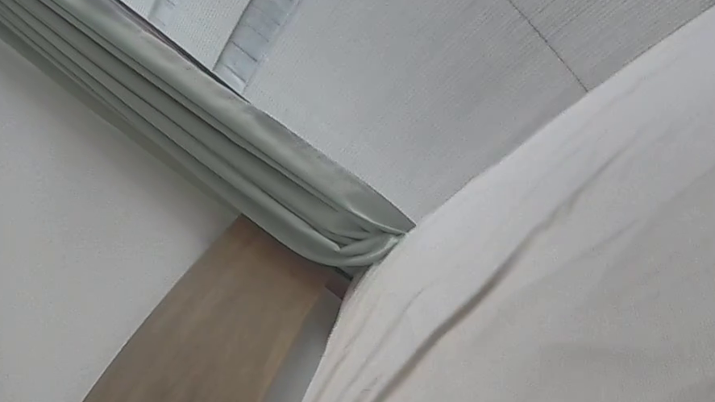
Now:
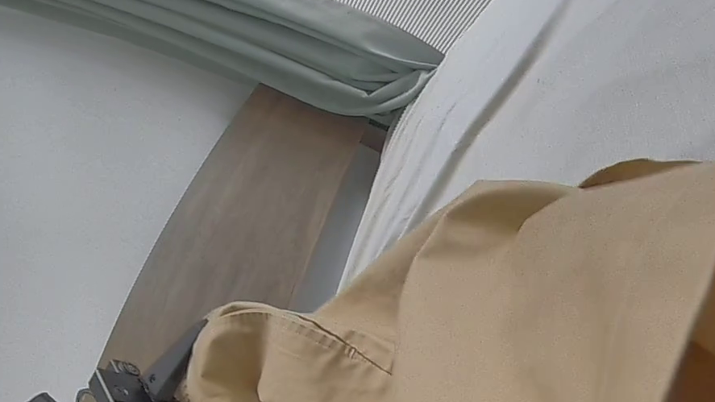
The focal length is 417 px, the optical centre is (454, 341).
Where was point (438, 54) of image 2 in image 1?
[409, 223]
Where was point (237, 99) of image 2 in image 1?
[219, 224]
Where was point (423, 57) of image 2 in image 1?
[395, 223]
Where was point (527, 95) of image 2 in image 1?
[489, 320]
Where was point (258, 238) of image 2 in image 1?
[218, 367]
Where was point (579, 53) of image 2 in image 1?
[536, 301]
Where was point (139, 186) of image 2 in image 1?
[112, 289]
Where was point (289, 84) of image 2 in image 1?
[271, 223]
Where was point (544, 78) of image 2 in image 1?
[504, 310]
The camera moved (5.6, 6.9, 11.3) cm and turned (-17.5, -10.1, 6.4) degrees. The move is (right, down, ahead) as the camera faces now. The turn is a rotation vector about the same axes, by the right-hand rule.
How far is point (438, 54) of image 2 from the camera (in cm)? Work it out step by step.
Same point in image 1: (409, 223)
Lens distortion: too large to triangulate
Estimated depth ≈ 113.2 cm
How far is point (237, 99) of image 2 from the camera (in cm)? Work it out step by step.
Same point in image 1: (219, 224)
Lens distortion: too large to triangulate
Estimated depth ≈ 113.3 cm
